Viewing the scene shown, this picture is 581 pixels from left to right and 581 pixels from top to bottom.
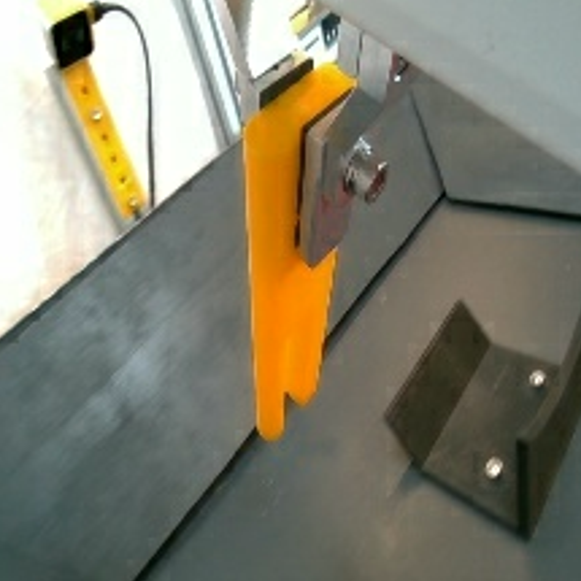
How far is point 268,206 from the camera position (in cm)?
12.7

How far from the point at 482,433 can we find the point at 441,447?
3.1 centimetres

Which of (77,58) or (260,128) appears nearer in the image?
(260,128)

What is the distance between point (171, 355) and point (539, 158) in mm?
436

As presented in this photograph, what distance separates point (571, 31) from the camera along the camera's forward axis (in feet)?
0.18

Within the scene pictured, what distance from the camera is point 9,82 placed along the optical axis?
459mm

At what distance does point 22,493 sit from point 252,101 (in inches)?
13.58

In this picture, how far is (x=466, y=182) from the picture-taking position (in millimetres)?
549

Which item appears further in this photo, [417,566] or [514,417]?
[514,417]

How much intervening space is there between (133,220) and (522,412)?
424 mm

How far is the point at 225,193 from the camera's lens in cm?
48.0

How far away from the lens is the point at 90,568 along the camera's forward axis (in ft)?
1.10

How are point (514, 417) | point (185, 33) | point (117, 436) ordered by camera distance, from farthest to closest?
point (185, 33), point (117, 436), point (514, 417)

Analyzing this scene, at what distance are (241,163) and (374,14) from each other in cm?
43.7

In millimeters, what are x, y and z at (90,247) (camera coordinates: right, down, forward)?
(-257, -42, 532)

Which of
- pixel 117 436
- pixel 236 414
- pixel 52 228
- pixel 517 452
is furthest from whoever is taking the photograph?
pixel 52 228

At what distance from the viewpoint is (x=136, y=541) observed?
0.35 m

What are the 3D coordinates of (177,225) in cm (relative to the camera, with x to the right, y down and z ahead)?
(-12.3, -5.2, 45.2)

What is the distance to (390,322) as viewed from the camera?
456mm

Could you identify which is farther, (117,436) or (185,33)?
(185,33)

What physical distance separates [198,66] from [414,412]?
1.412 feet

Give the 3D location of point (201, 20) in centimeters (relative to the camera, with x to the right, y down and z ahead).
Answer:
(-11.3, -25.6, 53.2)

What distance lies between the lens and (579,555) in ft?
0.87
